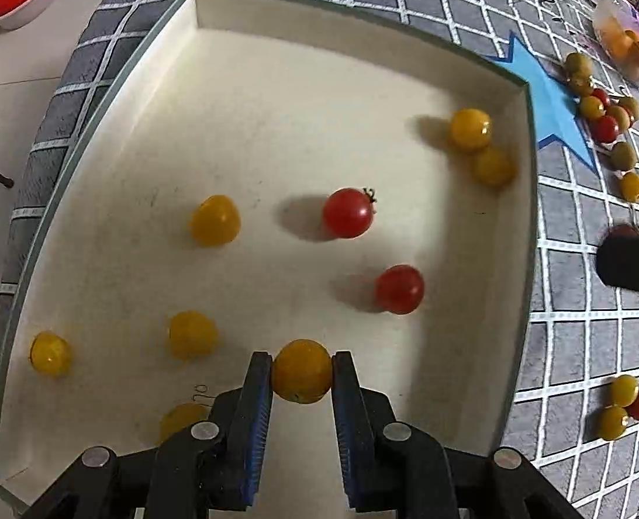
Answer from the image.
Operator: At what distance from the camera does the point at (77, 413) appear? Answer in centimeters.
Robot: Around 13.1 centimeters.
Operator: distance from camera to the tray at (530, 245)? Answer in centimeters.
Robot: That's 14.7 centimeters.
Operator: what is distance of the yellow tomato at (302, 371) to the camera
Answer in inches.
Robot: About 4.3 inches.
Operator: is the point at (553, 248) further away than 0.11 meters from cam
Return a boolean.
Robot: true
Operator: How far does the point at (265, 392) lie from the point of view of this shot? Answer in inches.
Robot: About 4.0 inches from the camera.
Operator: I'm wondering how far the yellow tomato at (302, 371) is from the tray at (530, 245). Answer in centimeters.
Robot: I get 11.7 centimeters.
